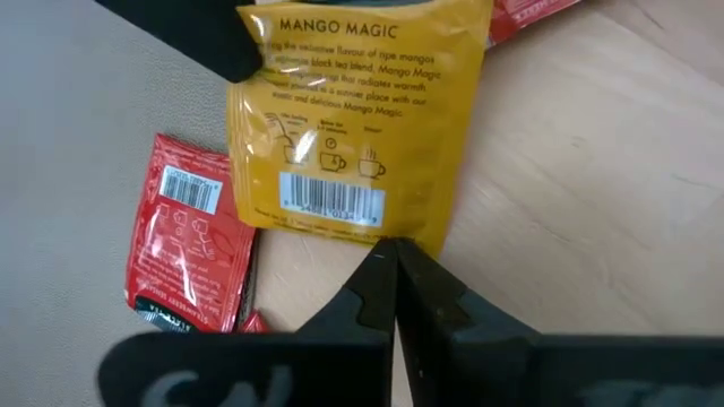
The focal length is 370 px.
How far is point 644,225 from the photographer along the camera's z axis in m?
0.088

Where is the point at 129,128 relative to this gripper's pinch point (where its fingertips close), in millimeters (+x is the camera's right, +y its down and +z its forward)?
(-106, -49, 43)

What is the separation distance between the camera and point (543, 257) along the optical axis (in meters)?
0.096

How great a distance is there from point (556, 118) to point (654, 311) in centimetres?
5.2

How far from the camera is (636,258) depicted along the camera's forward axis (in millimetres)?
88

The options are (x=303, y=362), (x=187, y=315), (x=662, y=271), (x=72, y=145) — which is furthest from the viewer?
(x=72, y=145)

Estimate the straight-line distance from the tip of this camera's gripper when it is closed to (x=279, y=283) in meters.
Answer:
0.044

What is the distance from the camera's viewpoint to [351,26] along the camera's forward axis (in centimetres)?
8.5

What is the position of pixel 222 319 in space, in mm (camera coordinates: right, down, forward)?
(-49, 41, 129)

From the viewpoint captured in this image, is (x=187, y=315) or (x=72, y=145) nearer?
(x=187, y=315)

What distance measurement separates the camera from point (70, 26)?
167mm

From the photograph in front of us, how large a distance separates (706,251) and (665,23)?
0.054 metres

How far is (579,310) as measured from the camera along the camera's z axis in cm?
9.3

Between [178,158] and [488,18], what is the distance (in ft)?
0.374

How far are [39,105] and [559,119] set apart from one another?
0.734ft

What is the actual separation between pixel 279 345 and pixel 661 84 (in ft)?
0.336

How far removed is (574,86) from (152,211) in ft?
0.479

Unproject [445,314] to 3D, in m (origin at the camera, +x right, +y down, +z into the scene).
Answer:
(0.015, 0.020, 0.066)

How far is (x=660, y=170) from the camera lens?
0.086 metres

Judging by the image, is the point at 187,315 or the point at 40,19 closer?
the point at 187,315

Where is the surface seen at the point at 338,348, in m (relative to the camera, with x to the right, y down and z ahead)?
(-0.002, 0.014, 0.035)

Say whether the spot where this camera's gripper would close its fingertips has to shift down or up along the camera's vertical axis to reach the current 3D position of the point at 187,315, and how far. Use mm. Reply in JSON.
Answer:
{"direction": "down", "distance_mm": 23}

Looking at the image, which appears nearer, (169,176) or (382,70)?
(382,70)

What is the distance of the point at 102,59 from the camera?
0.158m

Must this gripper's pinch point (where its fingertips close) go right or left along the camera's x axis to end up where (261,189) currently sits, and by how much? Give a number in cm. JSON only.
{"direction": "left", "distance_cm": 3.9}

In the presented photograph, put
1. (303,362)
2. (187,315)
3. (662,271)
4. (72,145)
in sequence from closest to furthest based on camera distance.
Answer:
(303,362)
(662,271)
(187,315)
(72,145)

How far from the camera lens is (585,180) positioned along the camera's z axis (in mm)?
92
